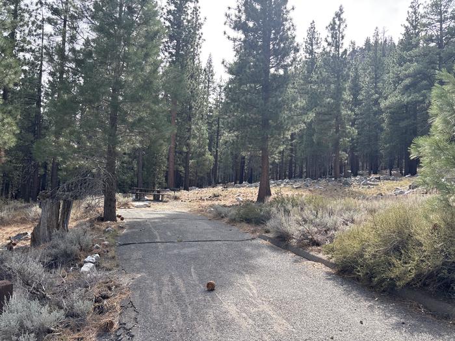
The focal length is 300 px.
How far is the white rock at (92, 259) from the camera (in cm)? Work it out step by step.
Edges: (83, 260), (99, 257)
Physical size: about 27.7 cm
Size in the image = sqrt((99 - 83)^2 + (260 - 257)^2) = 16 px
Depth = focal length * physical size / size in the image = 300 * 27.7 / 16 = 519.4 cm
